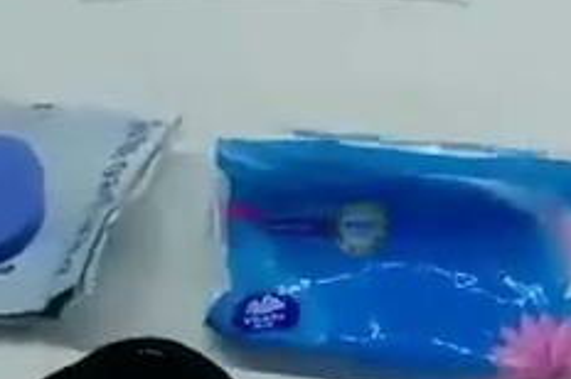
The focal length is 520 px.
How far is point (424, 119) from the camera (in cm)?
22.6
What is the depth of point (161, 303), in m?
0.186
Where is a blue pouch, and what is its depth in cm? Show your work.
Position in the image: (409, 262)
Edge pixels: (391, 374), (417, 146)
Size in pixels = √((417 - 391)² + (374 - 146)²) = 229 px
True size ≈ 7.1 cm
Distance from the camera = focal length · true size / size in pixels = 520 · 7.1 / 229 = 16.1 cm
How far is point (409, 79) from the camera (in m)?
0.247
